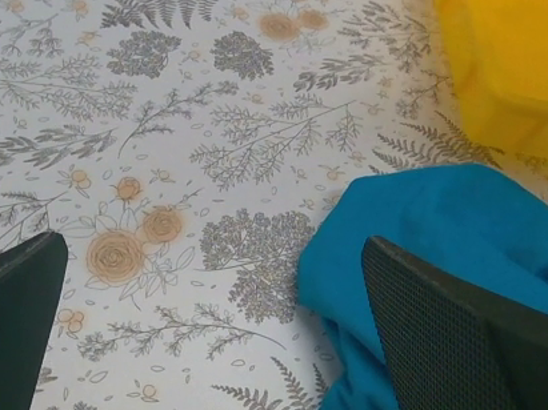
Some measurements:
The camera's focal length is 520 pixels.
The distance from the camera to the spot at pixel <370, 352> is 13 inches.
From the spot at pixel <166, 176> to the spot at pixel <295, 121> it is 5 inches.
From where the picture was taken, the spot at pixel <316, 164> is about 17 inches away.
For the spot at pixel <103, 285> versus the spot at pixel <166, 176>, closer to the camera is the spot at pixel <103, 285>.
